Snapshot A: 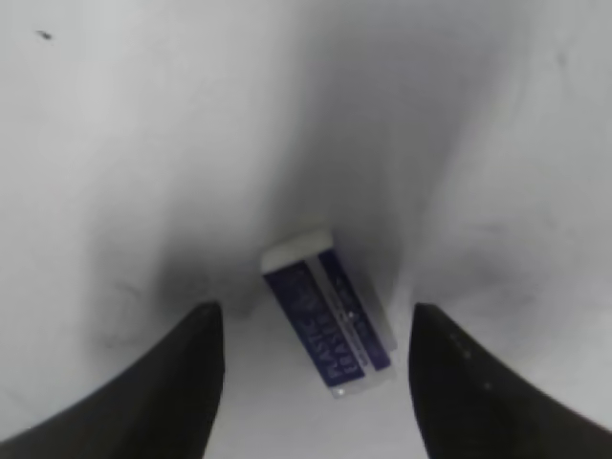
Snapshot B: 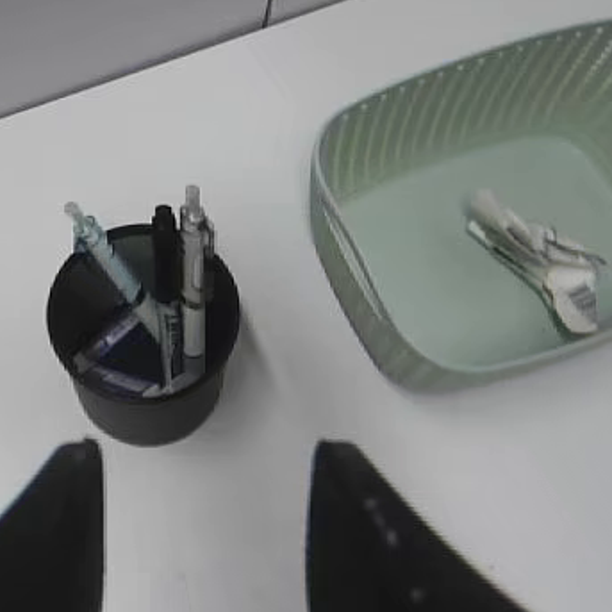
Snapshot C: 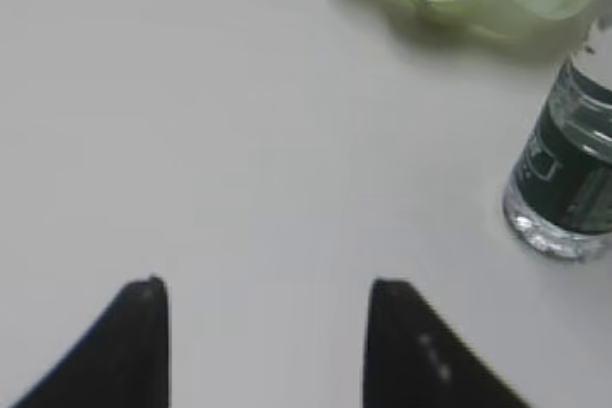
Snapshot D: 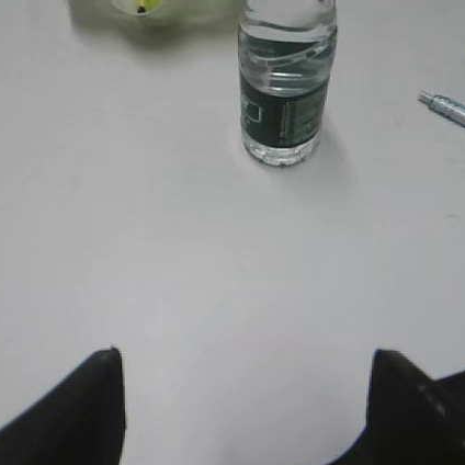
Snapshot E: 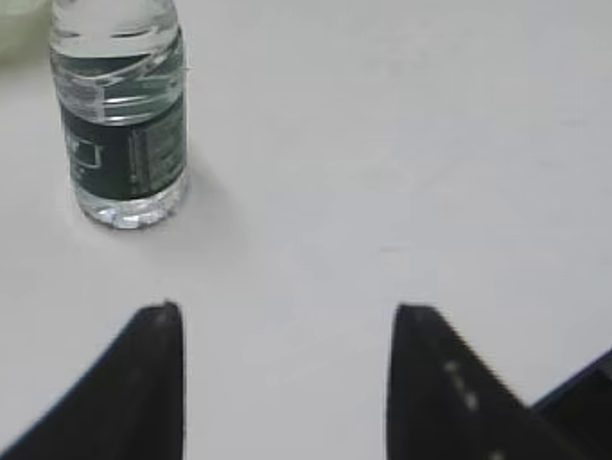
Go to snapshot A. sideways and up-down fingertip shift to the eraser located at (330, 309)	right: 4 mm, up: 5 mm
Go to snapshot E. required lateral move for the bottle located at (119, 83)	left
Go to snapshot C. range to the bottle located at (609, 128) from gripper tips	291 mm
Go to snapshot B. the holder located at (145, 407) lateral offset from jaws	left: 21 mm
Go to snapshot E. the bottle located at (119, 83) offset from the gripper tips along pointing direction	254 mm
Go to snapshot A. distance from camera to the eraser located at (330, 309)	123 mm
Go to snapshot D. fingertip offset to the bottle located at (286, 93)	right: 29 mm, up: 39 mm, forward: 238 mm
